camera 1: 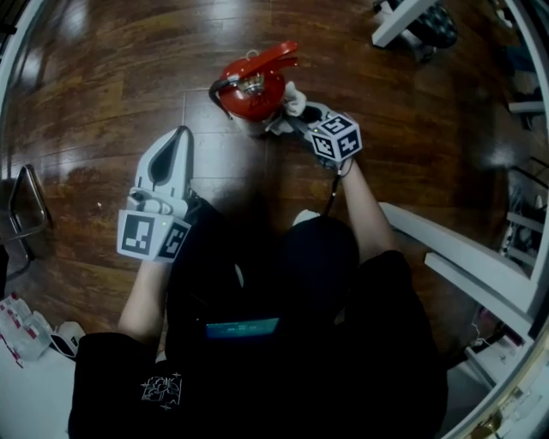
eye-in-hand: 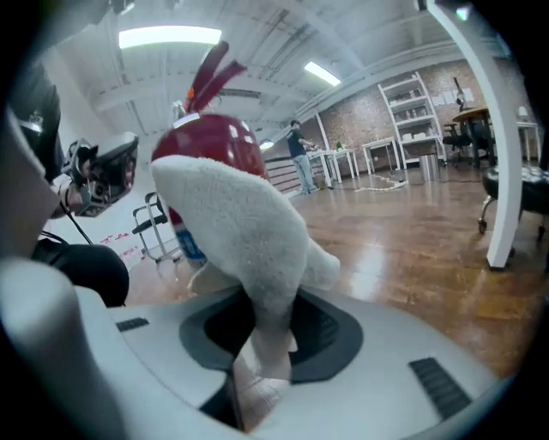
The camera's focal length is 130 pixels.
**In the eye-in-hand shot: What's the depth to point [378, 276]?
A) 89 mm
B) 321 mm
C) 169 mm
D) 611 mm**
B

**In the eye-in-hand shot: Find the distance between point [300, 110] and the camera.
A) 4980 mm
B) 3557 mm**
B

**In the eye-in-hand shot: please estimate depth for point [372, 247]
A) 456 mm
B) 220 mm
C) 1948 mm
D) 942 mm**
A

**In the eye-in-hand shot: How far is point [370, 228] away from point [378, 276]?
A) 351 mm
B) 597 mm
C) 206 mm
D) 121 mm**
A

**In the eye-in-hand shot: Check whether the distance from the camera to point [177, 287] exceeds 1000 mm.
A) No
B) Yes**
A

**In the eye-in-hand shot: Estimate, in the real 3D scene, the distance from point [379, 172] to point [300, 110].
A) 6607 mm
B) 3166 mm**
B

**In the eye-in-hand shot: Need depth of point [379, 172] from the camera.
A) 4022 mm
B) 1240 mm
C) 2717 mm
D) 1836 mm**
C

